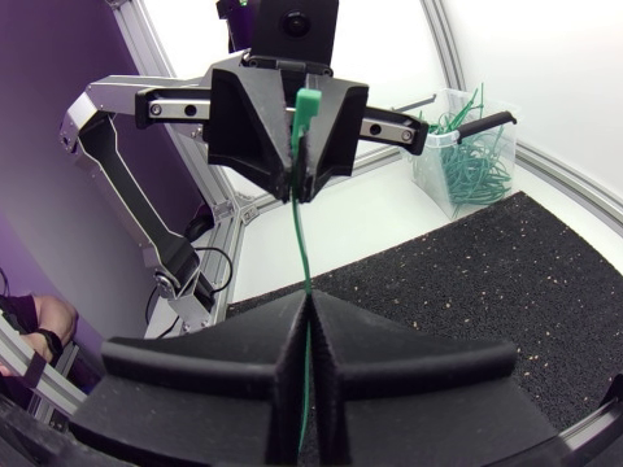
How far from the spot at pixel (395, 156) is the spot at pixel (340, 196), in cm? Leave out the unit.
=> 20.0
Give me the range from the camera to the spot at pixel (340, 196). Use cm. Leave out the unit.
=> 71.8
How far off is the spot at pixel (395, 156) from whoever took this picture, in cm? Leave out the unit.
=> 76.1
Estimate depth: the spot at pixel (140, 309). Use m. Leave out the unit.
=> 1.436
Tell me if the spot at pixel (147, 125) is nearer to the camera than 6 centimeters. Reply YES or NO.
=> NO
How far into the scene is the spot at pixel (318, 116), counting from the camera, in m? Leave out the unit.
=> 0.098
